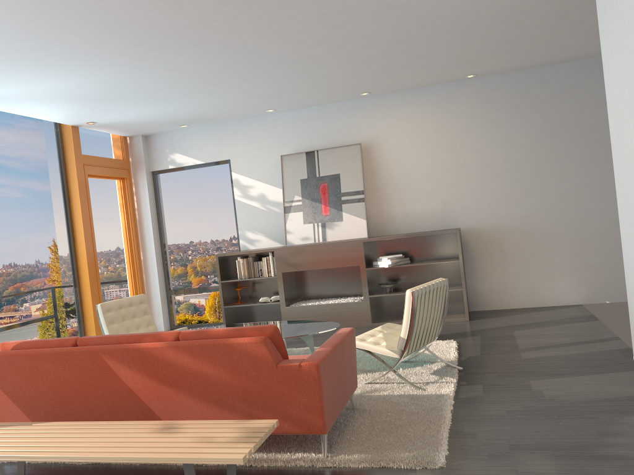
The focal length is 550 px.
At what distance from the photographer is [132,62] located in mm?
5219

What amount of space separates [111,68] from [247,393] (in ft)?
11.9

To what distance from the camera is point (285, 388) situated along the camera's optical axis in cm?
320

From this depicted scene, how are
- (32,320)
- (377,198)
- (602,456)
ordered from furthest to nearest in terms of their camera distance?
(377,198), (32,320), (602,456)

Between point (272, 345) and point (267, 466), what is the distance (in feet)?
2.46

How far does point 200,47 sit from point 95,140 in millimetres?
3818

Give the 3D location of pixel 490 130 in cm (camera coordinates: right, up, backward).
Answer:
(233, 137, -737)

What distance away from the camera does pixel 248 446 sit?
2.73m

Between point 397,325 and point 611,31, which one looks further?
point 397,325

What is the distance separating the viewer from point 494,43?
592 centimetres

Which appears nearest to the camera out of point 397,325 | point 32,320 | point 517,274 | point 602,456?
point 602,456

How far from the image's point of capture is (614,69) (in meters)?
3.57

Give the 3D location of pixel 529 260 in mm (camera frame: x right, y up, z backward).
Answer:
(2825, -365, -7313)

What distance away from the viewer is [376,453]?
128 inches

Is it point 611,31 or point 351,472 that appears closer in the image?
point 351,472

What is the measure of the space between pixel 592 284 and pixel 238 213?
5062 mm

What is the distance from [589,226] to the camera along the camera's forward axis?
23.3ft

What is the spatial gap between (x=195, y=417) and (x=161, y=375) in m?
0.34

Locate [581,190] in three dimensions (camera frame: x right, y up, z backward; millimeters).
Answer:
(3415, 543, -7101)

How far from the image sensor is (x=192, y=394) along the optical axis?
133 inches

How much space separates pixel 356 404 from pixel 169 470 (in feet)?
4.67

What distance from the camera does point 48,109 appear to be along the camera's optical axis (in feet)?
21.4

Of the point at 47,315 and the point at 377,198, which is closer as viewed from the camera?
the point at 47,315
